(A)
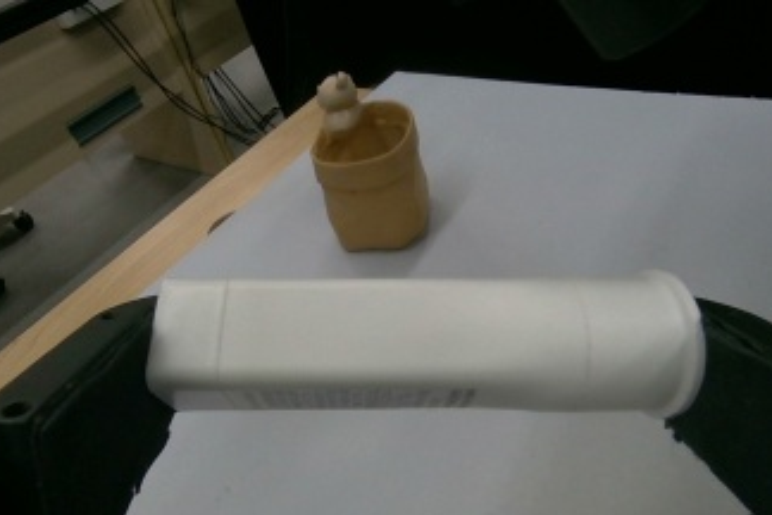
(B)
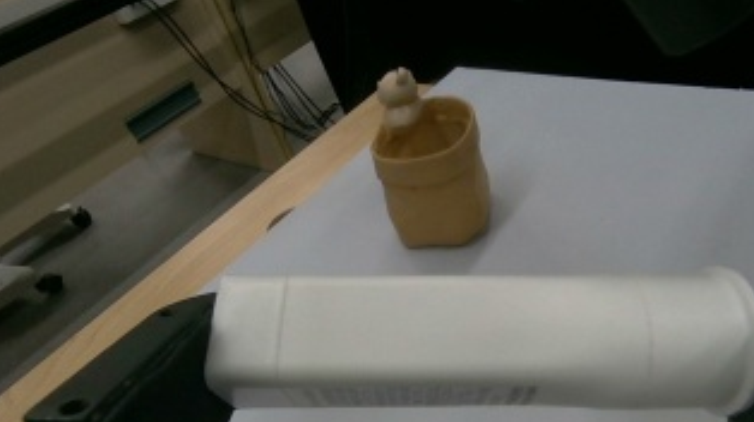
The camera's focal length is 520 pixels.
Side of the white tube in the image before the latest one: right.
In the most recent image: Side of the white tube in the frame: right.
